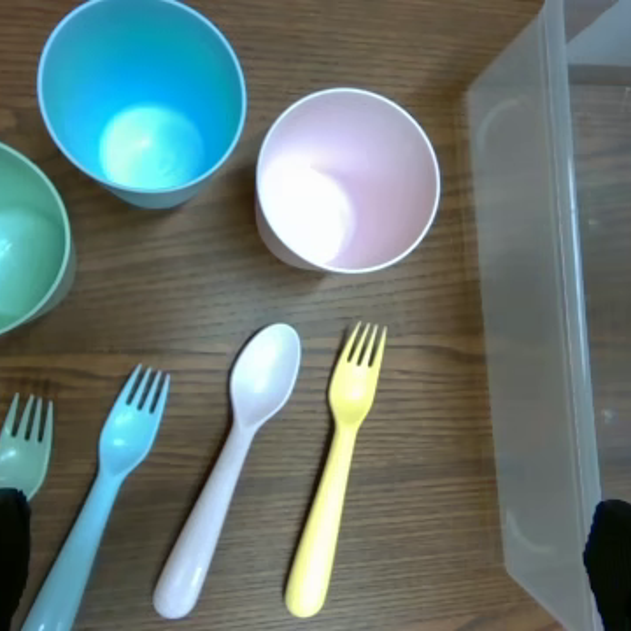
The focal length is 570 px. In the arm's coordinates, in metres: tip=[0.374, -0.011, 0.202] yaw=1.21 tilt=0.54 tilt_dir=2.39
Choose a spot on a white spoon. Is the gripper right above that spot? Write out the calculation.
White spoon: pixel (265, 370)
Spot straight below the gripper: (221, 394)
Offset right in the image ~ 0.022 m
Offset up in the image ~ 0.014 m
Image right, in the arm's axes = (cos(yaw), sin(yaw)) = (cos(1.21), sin(1.21)) = (0.353, 0.936)
Image up, in the arm's axes = (-sin(yaw), cos(yaw)) = (-0.936, 0.353)
Move = offset right * image right + offset up * image up = 0.022 * (0.353, 0.936) + 0.014 * (-0.936, 0.353) = (-0.005, 0.026) m
New position = tip + move = (0.374, -0.011) + (-0.005, 0.026) = (0.369, 0.015) m
Distance to move = sqrt((-0.005)**2 + 0.026**2) = 0.026 m
Lined up (within 0.02 m)? 0.026 >= 0.02, so no
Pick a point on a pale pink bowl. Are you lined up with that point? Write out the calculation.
Pale pink bowl: pixel (347, 169)
Spot straight below the gripper: (221, 394)
Offset right in the image ~ 0.060 m
Offset up in the image ~ 0.117 m
Image right, in the arm's axes = (cos(yaw), sin(yaw)) = (cos(1.21), sin(1.21)) = (0.353, 0.936)
Image up, in the arm's axes = (-sin(yaw), cos(yaw)) = (-0.936, 0.353)
Move = offset right * image right + offset up * image up = 0.060 * (0.353, 0.936) + 0.117 * (-0.936, 0.353) = (-0.088, 0.097) m
New position = tip + move = (0.374, -0.011) + (-0.088, 0.097) = (0.286, 0.086) m
Distance to move = sqrt((-0.088)**2 + 0.097**2) = 0.131 m
Lined up (within 0.02 m)? 0.131 >= 0.02, so no
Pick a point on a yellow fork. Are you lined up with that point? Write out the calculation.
Yellow fork: pixel (363, 353)
Spot straight below the gripper: (221, 394)
Offset right in the image ~ 0.077 m
Offset up in the image ~ 0.023 m
Image right, in the arm's axes = (cos(yaw), sin(yaw)) = (cos(1.21), sin(1.21)) = (0.353, 0.936)
Image up, in the arm's axes = (-sin(yaw), cos(yaw)) = (-0.936, 0.353)
Move = offset right * image right + offset up * image up = 0.077 * (0.353, 0.936) + 0.023 * (-0.936, 0.353) = (0.006, 0.080) m
New position = tip + move = (0.374, -0.011) + (0.006, 0.080) = (0.380, 0.069) m
Distance to move = sqrt(0.006**2 + 0.080**2) = 0.080 m
Lined up (within 0.02 m)? 0.080 >= 0.02, so no
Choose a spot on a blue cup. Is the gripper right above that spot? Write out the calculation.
Blue cup: pixel (141, 77)
Spot straight below the gripper: (221, 394)
Offset right in the image ~ -0.043 m
Offset up in the image ~ 0.151 m
Image right, in the arm's axes = (cos(yaw), sin(yaw)) = (cos(1.21), sin(1.21)) = (0.353, 0.936)
Image up, in the arm's axes = (-sin(yaw), cos(yaw)) = (-0.936, 0.353)
Move = offset right * image right + offset up * image up = -0.043 * (0.353, 0.936) + 0.151 * (-0.936, 0.353) = (-0.157, 0.013) m
New position = tip + move = (0.374, -0.011) + (-0.157, 0.013) = (0.217, 0.002) m
Distance to move = sqrt((-0.157)**2 + 0.013**2) = 0.158 m
Lined up (within 0.02 m)? 0.158 >= 0.02, so no
